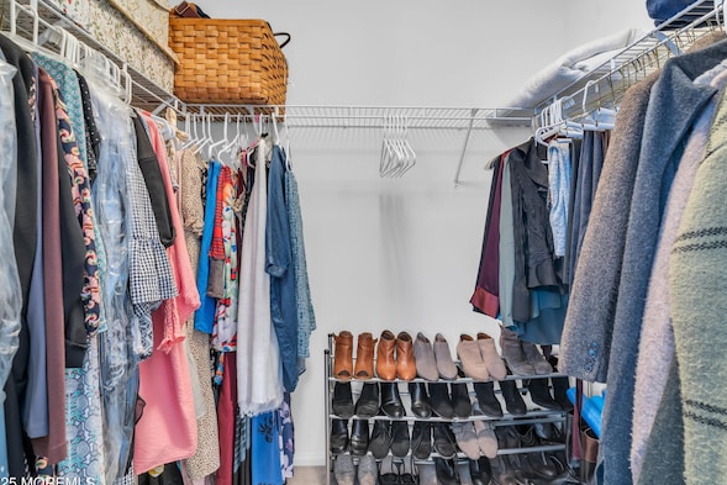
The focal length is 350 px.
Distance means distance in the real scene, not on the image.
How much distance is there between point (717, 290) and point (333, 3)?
196 cm

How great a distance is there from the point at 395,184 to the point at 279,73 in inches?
29.9

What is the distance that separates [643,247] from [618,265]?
79 millimetres

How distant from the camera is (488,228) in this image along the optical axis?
1.39 meters

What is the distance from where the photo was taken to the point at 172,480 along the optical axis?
122 centimetres

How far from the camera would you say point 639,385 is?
464mm

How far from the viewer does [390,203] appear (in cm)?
182

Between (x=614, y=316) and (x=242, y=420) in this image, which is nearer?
(x=614, y=316)

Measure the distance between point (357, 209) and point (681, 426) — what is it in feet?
5.01

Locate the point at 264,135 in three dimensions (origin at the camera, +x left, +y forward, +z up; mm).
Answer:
(368, 1318, 402)

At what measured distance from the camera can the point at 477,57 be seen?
1.81m

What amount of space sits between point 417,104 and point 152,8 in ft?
3.86

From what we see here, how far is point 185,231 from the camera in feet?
3.83

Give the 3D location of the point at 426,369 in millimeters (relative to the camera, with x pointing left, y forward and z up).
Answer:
(-283, 1570, -568)

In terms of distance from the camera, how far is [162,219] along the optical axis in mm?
890

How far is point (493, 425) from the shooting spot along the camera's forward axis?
64.5 inches

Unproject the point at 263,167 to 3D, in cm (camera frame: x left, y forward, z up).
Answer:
(36, 126, 27)

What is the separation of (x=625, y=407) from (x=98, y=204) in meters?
1.03

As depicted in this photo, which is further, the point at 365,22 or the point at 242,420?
the point at 365,22

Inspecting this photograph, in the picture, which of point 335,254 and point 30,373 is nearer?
point 30,373

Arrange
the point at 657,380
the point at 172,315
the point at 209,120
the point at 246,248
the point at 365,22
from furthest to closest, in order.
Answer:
the point at 365,22
the point at 209,120
the point at 246,248
the point at 172,315
the point at 657,380

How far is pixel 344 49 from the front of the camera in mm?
1791

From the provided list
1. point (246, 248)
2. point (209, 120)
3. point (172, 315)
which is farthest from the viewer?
point (209, 120)
